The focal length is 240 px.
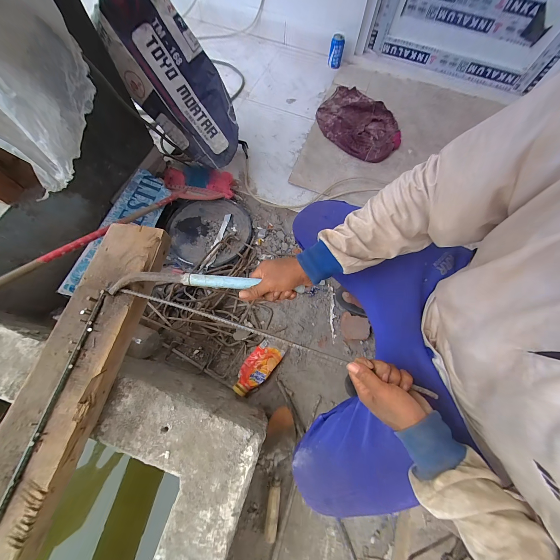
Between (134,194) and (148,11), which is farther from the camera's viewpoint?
(134,194)

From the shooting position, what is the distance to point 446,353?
39.0 cm

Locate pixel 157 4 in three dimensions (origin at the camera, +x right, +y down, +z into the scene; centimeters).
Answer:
(-28.5, -64.1, 56.4)

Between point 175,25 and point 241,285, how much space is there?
0.680 m

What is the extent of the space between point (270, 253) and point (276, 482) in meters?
0.639

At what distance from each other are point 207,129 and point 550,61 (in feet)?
4.983

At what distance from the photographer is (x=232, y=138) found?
75.9 centimetres

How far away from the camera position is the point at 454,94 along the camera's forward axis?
1212mm

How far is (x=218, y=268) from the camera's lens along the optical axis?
799 mm

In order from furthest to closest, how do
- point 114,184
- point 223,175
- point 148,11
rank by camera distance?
point 223,175 > point 114,184 > point 148,11

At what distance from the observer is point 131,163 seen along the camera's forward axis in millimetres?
799

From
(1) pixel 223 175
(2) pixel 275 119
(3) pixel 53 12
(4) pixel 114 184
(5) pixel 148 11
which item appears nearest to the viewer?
(3) pixel 53 12

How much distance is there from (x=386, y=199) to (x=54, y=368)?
0.577 metres

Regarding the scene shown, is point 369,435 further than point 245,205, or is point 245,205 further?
point 245,205

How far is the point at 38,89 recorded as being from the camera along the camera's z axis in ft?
1.123

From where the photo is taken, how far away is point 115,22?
0.576 m

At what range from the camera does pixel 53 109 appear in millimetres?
361

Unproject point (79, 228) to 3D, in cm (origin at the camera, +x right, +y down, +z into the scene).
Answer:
(-59.3, -15.2, 71.6)

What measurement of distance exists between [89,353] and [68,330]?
0.183ft

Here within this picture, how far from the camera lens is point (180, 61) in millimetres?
642

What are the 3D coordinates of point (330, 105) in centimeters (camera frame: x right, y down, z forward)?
(23.5, -80.3, 111.6)

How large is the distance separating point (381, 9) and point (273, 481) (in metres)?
1.988

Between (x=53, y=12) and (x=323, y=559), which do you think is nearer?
(x=53, y=12)
